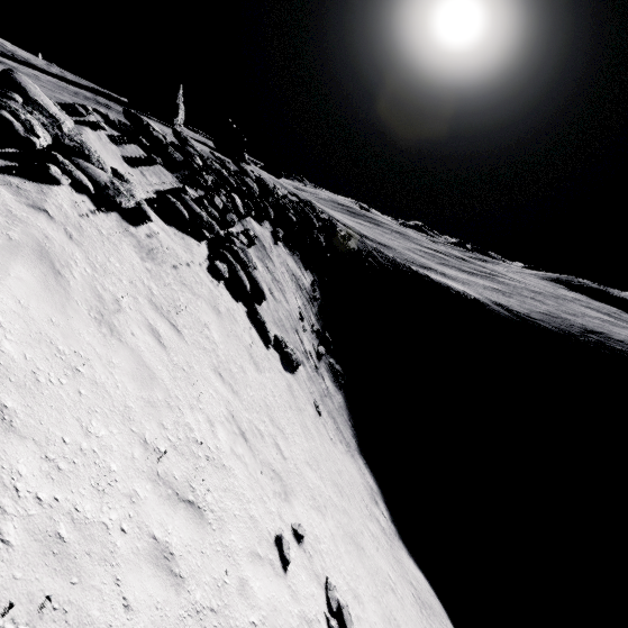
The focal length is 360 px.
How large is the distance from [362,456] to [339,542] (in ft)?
29.4

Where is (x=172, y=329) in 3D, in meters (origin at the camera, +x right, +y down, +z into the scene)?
(-3.28, 0.34, 8.35)

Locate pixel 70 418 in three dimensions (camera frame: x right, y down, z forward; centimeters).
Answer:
(-287, 122, 430)

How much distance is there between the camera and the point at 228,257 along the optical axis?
14.4 m

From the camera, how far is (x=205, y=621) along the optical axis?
4.57 meters

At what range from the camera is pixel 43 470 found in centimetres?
363

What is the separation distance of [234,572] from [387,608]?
9342 millimetres

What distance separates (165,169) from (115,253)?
32.4ft

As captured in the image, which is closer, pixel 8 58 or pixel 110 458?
pixel 110 458

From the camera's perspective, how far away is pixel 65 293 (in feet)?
18.2

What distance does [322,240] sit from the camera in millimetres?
31877

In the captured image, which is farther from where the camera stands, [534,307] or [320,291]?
[534,307]

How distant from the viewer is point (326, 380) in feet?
68.0

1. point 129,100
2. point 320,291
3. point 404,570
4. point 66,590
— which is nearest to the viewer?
point 66,590

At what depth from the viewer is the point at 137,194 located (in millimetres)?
9910

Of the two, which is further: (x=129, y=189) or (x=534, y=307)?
(x=534, y=307)

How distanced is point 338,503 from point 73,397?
1155cm

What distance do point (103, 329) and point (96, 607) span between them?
12.5 feet

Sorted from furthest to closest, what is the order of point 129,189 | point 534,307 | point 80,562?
point 534,307 > point 129,189 > point 80,562

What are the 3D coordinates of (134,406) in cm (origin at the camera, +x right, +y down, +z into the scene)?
(-277, 140, 561)

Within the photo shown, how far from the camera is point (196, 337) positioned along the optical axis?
930 cm

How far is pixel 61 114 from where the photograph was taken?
8.93m

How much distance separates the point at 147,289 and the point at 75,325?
3.12 metres
